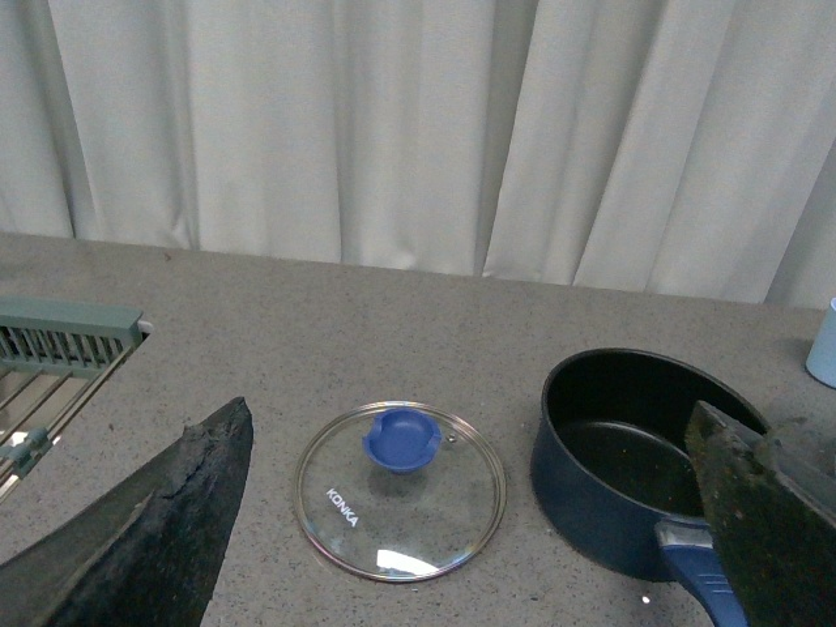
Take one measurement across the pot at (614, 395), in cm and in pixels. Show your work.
Real span ~ 17.8 cm
Edge pixels: (634, 576), (658, 356)
Span in pixels = sqrt((658 - 634)**2 + (576 - 356)**2) = 221 px
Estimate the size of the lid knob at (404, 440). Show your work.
Real span ~ 5.4 cm
Edge pixels: (374, 422), (431, 458)
Span in pixels = sqrt((431 - 374)**2 + (458 - 422)**2) = 67 px
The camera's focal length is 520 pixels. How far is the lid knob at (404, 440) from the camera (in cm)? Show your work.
Distance from the camera = focal length * real span / span in pixels = 520 * 5.4 / 67 = 41.9 cm
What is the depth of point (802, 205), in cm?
64.3
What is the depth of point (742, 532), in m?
0.083
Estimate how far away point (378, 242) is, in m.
0.718
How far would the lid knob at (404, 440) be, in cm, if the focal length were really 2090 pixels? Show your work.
Distance from the camera = focal length * real span / span in pixels = 2090 * 5.4 / 67 = 168.4 cm
